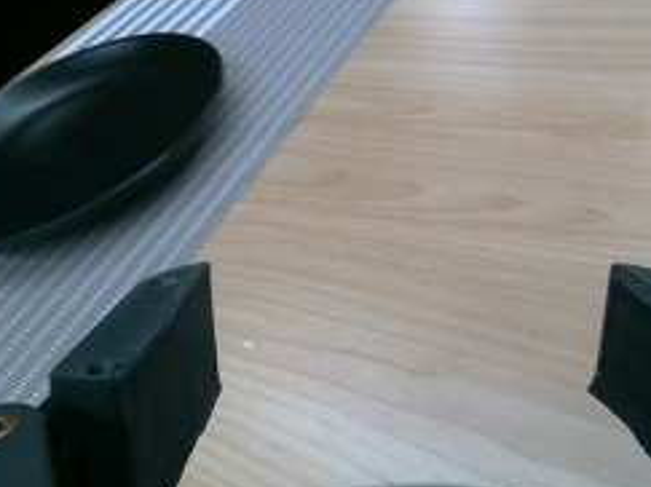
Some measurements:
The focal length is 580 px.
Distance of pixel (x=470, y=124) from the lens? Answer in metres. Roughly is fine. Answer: 0.31 m.
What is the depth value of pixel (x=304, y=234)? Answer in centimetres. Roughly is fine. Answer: 29 cm.
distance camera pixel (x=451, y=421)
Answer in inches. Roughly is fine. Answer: 8 in.
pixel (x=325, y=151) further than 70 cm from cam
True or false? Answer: False.
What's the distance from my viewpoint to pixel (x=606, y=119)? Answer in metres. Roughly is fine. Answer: 0.28 m.
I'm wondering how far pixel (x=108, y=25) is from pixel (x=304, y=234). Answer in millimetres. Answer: 390 mm.
